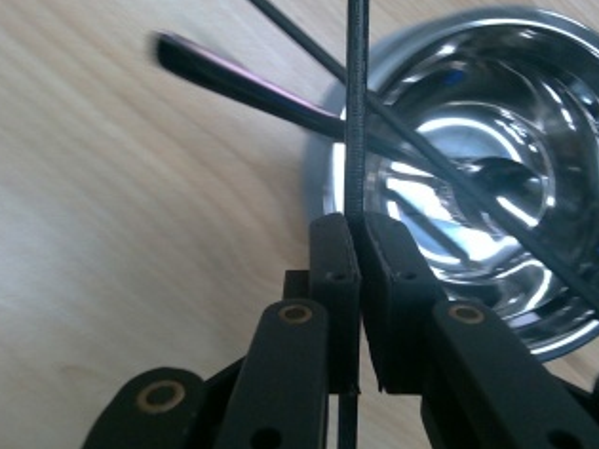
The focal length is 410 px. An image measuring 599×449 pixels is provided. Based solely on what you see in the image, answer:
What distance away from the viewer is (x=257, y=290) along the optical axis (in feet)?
0.664

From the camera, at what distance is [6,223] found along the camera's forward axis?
0.198 meters

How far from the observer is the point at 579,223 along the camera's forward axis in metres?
0.179

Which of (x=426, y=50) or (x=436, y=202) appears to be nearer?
(x=426, y=50)

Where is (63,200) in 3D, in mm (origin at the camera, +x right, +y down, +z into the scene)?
(-110, -11, 198)

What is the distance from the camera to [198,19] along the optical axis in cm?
19.4

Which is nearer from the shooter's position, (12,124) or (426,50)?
(426,50)

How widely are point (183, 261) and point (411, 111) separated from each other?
127 mm

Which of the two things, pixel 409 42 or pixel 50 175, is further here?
pixel 50 175

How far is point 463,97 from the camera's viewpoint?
18.3 centimetres

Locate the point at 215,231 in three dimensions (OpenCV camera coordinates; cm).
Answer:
(-4.0, 0.3, 20.0)

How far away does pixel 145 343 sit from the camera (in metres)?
0.203

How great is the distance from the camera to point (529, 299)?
0.583 feet

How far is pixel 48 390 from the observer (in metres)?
0.203

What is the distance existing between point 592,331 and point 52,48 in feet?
0.857

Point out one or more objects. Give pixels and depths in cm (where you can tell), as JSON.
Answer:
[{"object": "dark spoon handle", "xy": [238, 80]}, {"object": "thin black strip", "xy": [354, 111]}, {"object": "bowl", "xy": [580, 118], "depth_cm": 17.0}, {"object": "thin black rod", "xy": [523, 240]}]

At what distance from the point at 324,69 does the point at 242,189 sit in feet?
0.227

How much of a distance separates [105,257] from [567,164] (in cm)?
21.8
